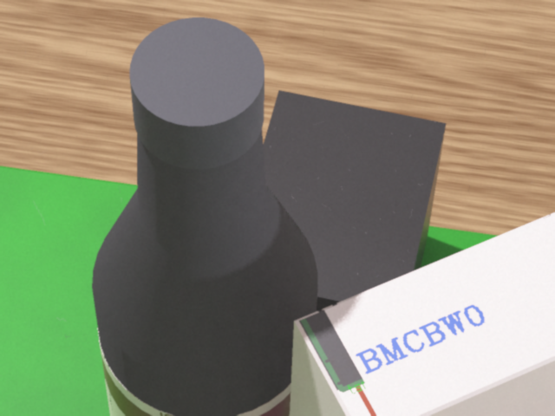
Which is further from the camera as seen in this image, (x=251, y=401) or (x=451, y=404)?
(x=251, y=401)

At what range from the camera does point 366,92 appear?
1670 millimetres

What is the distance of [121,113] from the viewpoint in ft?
5.424

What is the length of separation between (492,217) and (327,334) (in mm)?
1188

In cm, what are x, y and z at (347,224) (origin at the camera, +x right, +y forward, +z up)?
(2.2, 56.6, -0.5)

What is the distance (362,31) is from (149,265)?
1282 millimetres

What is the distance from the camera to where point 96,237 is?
645 mm

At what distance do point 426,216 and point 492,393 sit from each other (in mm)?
160

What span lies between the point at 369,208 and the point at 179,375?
5.05 inches

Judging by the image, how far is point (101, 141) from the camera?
1636 millimetres

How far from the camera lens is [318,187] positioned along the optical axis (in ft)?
1.881

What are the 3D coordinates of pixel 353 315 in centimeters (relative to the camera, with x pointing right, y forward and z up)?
(1.8, 42.8, -2.6)

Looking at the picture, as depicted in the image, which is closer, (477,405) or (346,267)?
(477,405)

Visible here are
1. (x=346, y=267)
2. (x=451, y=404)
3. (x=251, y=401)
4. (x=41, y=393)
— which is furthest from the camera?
(x=41, y=393)

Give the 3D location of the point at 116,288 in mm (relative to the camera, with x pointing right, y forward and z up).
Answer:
(-41, 459, -20)

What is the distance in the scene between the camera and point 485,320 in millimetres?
427

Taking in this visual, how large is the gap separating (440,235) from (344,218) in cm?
8.9

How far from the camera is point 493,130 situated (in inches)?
64.93

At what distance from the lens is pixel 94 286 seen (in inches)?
18.63

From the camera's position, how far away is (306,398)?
17.54 inches

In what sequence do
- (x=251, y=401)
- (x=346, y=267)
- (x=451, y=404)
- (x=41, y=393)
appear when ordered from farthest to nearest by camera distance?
1. (x=41, y=393)
2. (x=346, y=267)
3. (x=251, y=401)
4. (x=451, y=404)

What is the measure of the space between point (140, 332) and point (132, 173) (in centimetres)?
116.6

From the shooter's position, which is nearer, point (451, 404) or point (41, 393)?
point (451, 404)
